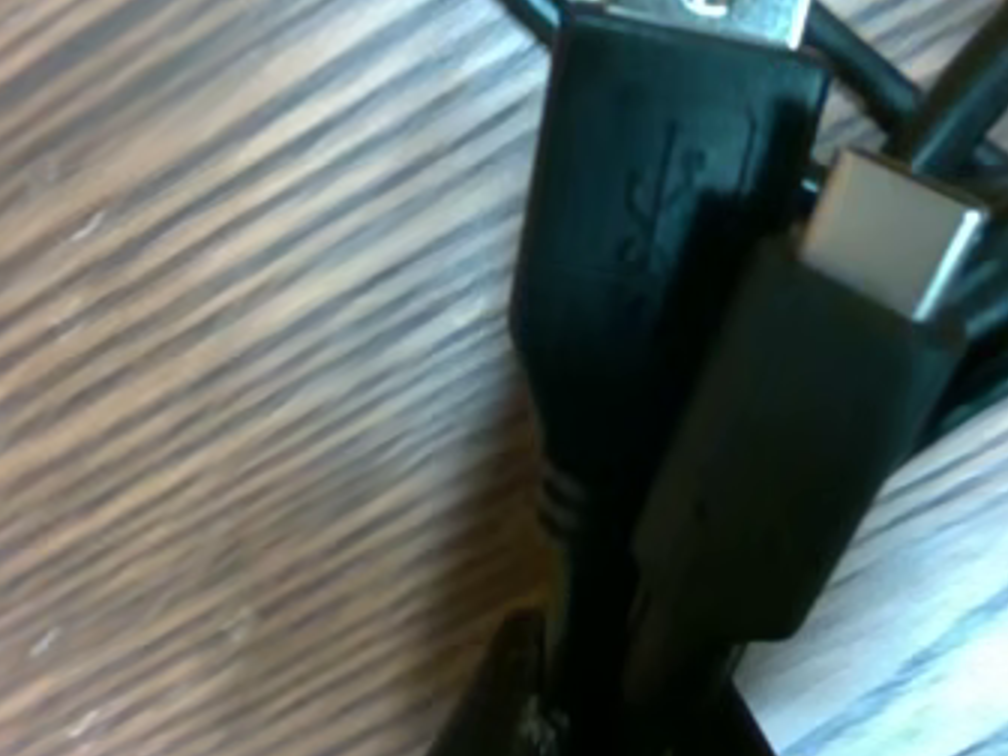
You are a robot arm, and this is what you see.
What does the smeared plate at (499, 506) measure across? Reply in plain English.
This photo doesn't show any smeared plate.

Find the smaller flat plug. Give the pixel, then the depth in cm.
(880, 232), 6.0 centimeters

